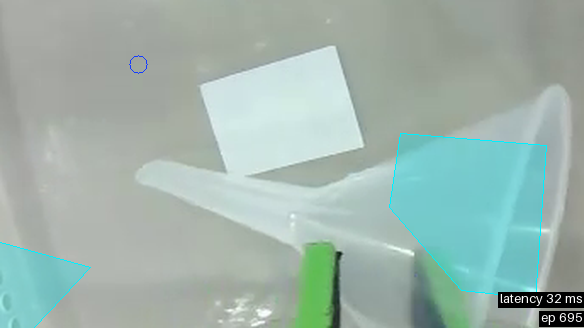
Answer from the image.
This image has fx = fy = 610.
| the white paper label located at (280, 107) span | 0.05 m |
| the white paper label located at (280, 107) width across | 0.04 m |
